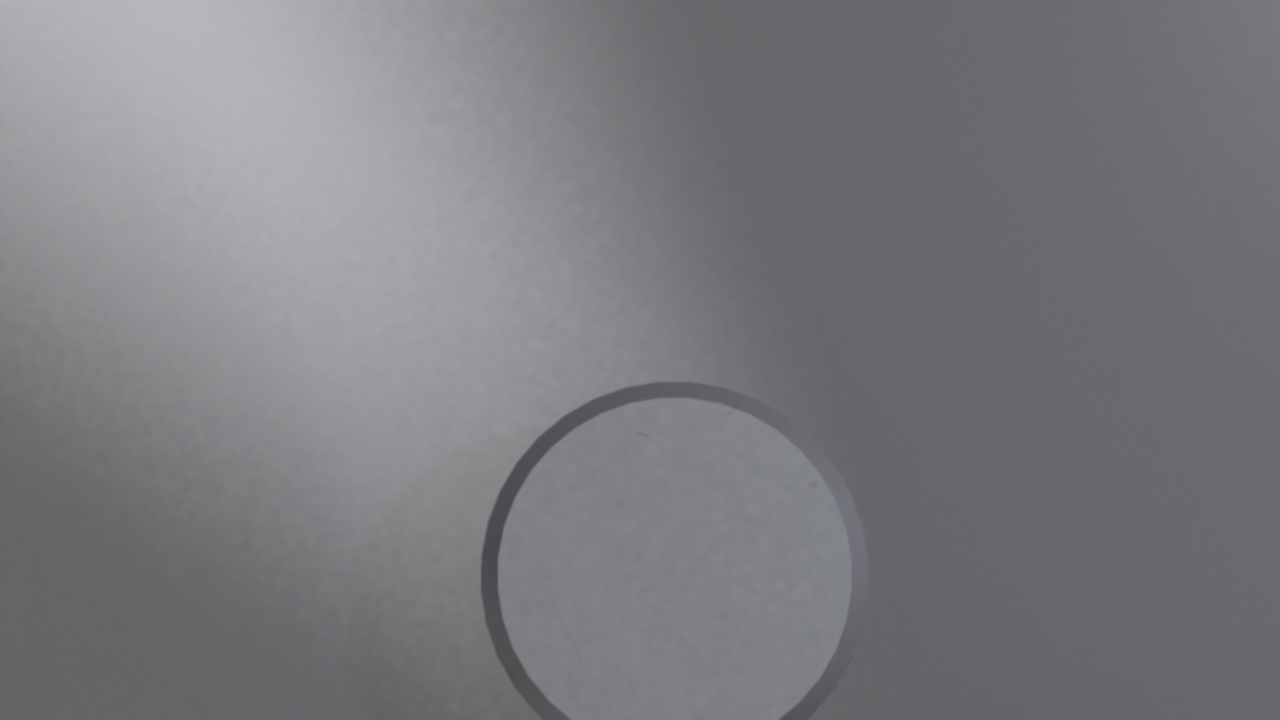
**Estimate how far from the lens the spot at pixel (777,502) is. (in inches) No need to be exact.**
20

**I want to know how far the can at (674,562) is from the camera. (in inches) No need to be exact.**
20

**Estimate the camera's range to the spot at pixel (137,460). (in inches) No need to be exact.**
21

